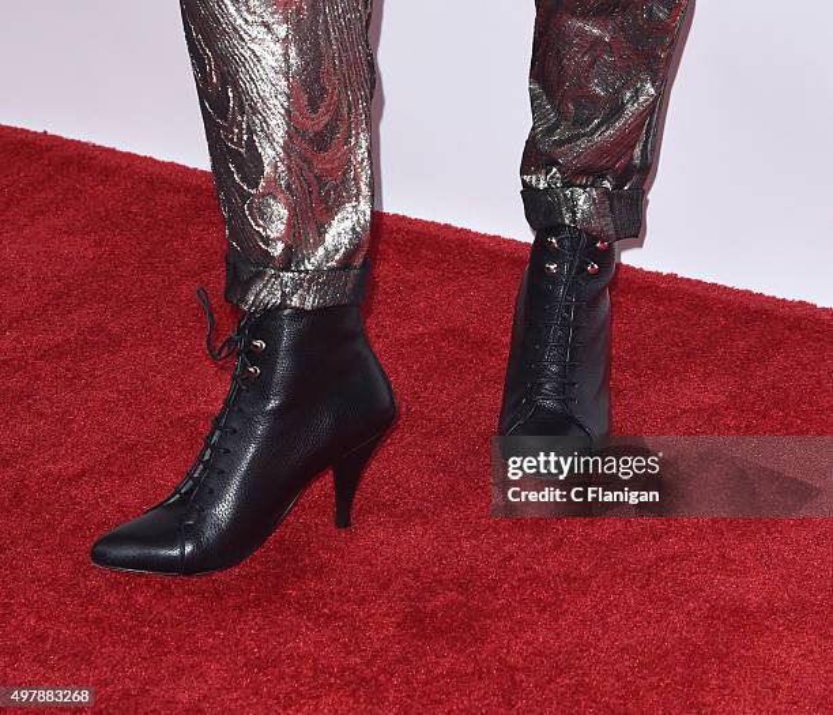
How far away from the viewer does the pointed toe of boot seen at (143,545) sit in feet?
5.0 feet
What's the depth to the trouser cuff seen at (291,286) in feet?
4.9 feet
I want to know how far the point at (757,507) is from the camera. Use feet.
5.5 feet
